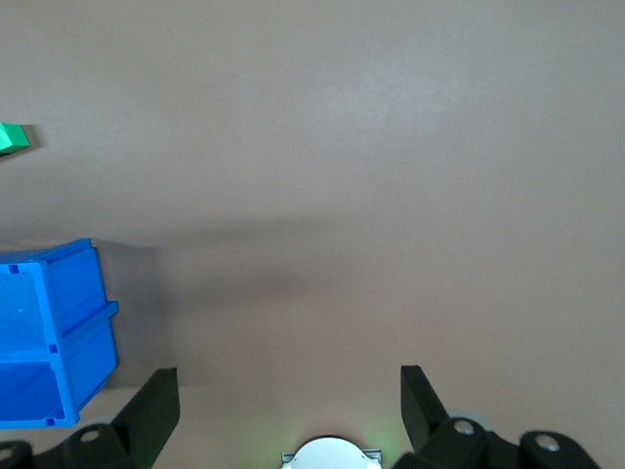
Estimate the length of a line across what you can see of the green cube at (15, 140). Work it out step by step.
Real span ~ 4.2 cm
Opposite edges: (15, 124), (15, 151)
Apparent span = 151 - 124 = 27 px
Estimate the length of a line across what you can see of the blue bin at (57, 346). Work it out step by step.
Real span ~ 26.0 cm
Opposite edges: (59, 246), (59, 426)
Apparent span = 426 - 246 = 180 px
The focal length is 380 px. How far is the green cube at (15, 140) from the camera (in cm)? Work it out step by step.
Depth = focal length * real span / apparent span = 380 * 4.2 / 27 = 59.1 cm
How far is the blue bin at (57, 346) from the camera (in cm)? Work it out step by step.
Depth = focal length * real span / apparent span = 380 * 26.0 / 180 = 54.9 cm
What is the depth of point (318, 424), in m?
0.689
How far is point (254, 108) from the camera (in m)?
0.574
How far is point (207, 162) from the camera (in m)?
0.596
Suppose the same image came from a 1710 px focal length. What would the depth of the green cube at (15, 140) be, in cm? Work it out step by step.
Depth = focal length * real span / apparent span = 1710 * 4.2 / 27 = 266.0 cm
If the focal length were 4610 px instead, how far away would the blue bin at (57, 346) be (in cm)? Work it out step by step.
Depth = focal length * real span / apparent span = 4610 * 26.0 / 180 = 665.9 cm
